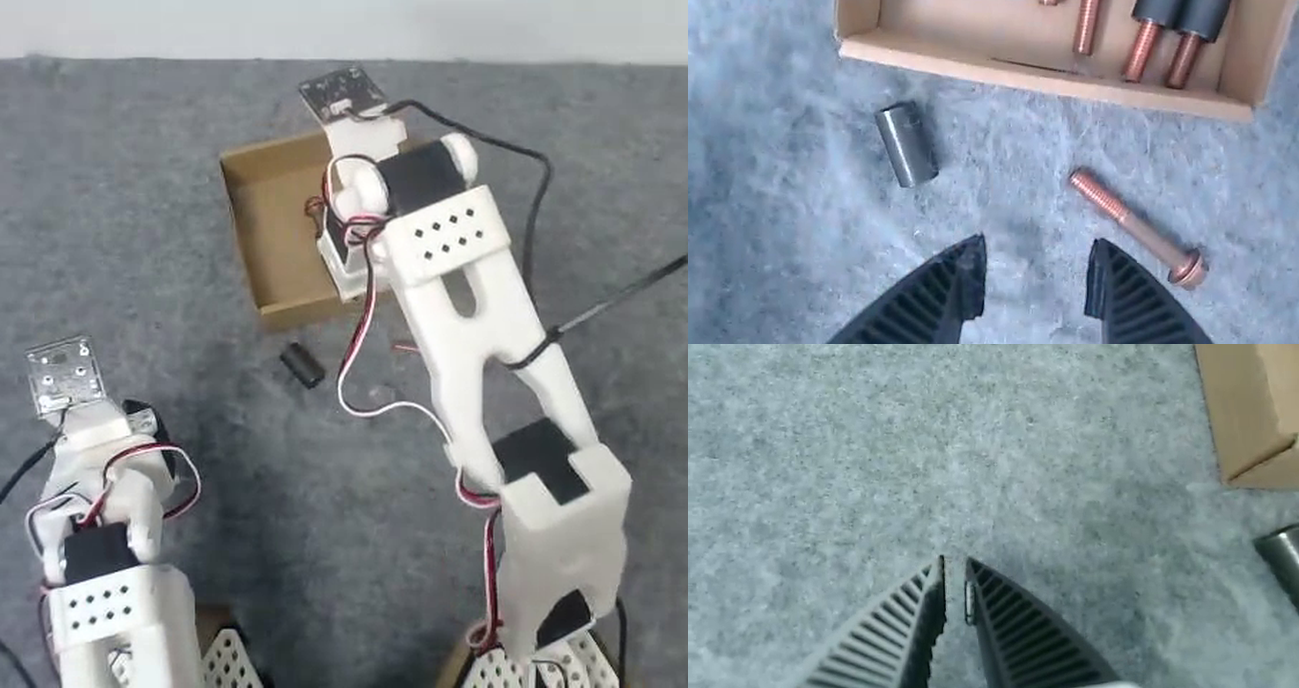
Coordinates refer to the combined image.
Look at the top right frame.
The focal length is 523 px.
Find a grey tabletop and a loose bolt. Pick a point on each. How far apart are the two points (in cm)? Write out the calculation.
Grey tabletop: pixel (760, 239), depth ≈ 25.6 cm
Loose bolt: pixel (1137, 228), depth ≈ 24.2 cm
Gap in the image plane ≈ 18.1 cm
Depth gap = 25.6 − 24.2 = 1.4 cm
Total distance = √(gap in the image plane² + depth gap²) = √(18.1² + 1.4²) = 18.2 cm
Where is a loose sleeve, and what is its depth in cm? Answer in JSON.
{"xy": [908, 144], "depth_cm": 23.0}
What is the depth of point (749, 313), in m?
0.264
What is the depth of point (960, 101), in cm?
23.9
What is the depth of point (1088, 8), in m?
0.222
